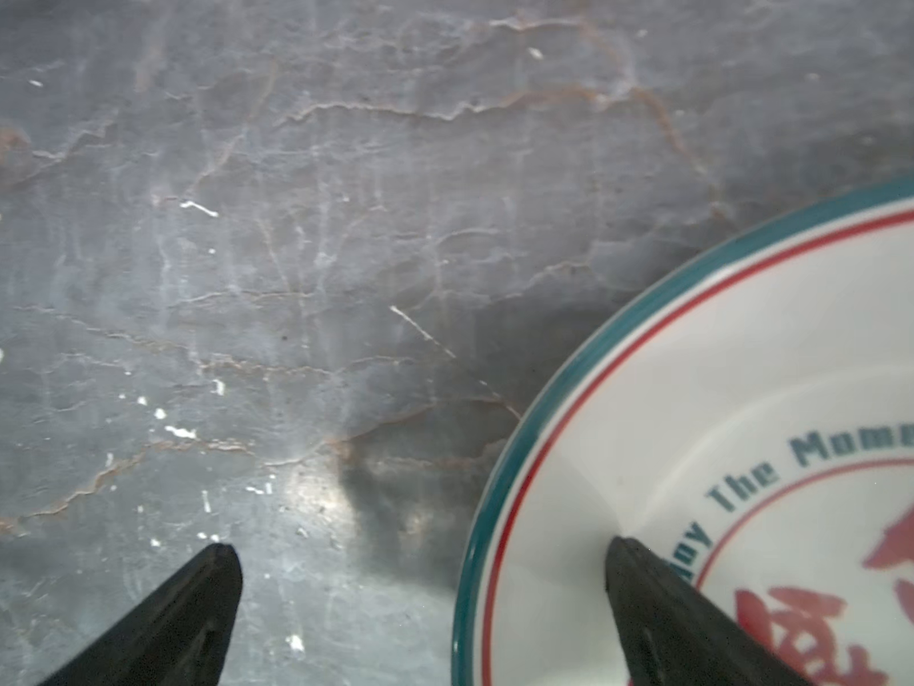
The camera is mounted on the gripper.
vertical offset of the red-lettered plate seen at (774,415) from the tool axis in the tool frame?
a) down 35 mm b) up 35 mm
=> b
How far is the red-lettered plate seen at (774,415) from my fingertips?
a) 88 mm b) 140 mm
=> a
